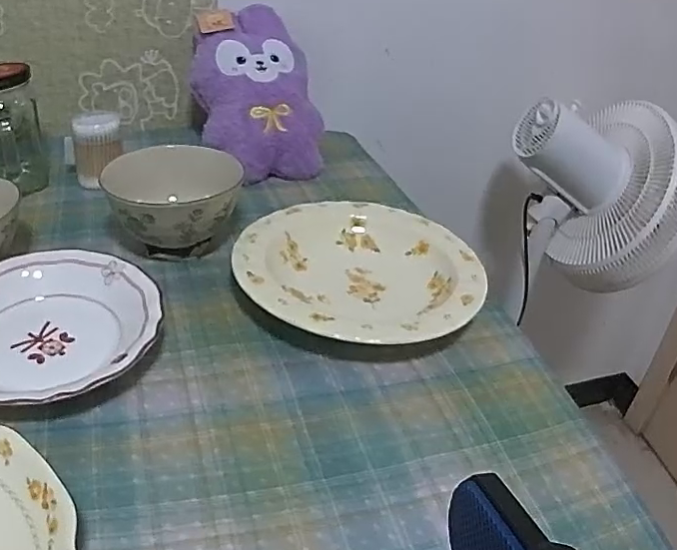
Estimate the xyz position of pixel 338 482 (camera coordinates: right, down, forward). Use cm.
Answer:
(0.3, 12.1, 35.0)

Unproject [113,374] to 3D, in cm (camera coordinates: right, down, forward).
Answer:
(-13.6, 6.1, 35.4)

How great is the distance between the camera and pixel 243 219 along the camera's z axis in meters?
0.600

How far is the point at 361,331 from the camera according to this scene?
1.373 ft

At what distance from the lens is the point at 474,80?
34.10 inches

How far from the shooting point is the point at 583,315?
4.192ft

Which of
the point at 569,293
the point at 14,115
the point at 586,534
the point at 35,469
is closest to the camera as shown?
the point at 35,469

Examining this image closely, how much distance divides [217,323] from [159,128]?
0.395 meters

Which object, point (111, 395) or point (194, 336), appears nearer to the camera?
point (111, 395)

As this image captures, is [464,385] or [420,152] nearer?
[464,385]

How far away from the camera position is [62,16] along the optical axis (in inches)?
24.89

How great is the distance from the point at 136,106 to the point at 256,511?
1.874ft

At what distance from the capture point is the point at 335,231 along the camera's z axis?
0.559 metres

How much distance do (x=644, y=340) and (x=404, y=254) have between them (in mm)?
1102

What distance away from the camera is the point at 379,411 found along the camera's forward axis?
40.2 centimetres

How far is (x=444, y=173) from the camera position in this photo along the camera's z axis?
3.081 ft

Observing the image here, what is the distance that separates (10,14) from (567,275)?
2.647ft

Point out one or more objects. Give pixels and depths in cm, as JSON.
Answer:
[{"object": "worktop", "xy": [305, 518], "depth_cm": 32.5}]
